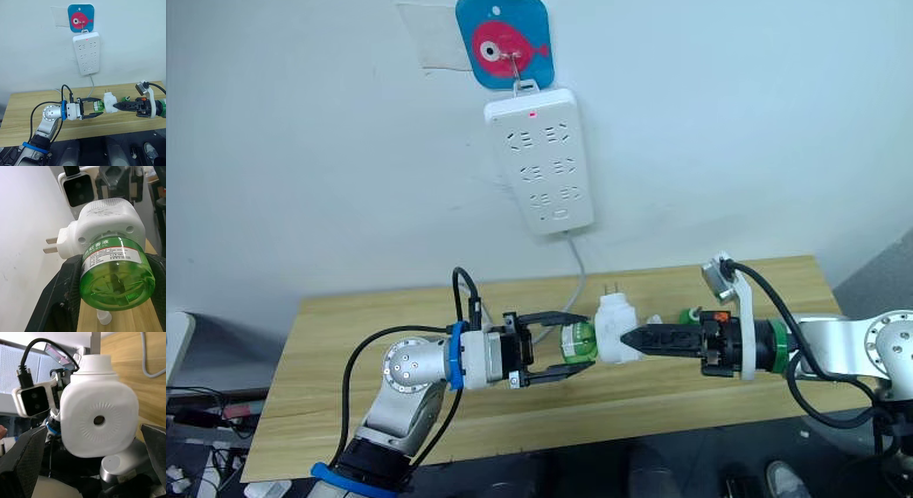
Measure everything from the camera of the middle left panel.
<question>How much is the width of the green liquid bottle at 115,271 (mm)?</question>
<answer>36</answer>
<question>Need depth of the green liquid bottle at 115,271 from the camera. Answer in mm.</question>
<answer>66</answer>
